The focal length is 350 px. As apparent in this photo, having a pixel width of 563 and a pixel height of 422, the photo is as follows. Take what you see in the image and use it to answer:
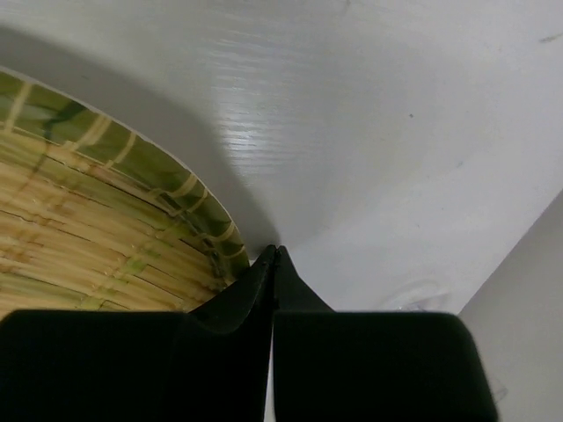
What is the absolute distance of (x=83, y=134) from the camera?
0.248ft

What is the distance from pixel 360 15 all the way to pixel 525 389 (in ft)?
1.088

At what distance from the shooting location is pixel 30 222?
0.087 meters

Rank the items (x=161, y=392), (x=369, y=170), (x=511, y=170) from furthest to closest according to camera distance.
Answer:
(x=511, y=170) > (x=369, y=170) > (x=161, y=392)

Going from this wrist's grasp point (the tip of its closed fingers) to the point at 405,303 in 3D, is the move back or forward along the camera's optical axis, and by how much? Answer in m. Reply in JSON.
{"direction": "forward", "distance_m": 0.094}

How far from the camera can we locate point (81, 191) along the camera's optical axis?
0.085m

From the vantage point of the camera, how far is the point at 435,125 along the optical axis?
141mm

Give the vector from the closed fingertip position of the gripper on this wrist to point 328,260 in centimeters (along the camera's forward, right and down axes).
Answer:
(2.0, 2.5, 0.6)

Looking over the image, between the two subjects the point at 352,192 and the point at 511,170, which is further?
the point at 511,170

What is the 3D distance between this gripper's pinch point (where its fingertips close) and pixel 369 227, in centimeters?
4.8

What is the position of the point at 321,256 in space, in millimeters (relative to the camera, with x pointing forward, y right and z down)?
(165, 15, 23)

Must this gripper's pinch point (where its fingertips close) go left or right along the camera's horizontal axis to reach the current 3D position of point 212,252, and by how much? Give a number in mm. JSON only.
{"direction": "left", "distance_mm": 19}

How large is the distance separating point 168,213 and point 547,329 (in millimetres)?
308

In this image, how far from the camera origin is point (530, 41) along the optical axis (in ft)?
0.437

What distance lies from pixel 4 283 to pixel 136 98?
6.4 centimetres

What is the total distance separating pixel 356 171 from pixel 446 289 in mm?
168

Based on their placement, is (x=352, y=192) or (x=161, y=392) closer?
(x=161, y=392)

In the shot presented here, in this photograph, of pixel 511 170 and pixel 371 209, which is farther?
pixel 511 170

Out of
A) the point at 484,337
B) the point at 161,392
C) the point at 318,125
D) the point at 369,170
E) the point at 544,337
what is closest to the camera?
the point at 161,392

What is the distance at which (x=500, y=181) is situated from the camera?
7.48 inches

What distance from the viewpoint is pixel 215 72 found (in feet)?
0.305

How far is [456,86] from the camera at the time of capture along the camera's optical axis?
0.434ft

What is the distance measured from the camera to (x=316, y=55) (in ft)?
0.333

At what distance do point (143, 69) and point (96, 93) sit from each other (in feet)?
0.043

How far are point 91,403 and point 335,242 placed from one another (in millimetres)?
139

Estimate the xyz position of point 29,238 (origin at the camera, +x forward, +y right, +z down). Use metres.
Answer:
(0.089, -0.068, 0.008)

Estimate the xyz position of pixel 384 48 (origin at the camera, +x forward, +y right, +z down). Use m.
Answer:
(0.109, 0.030, -0.051)
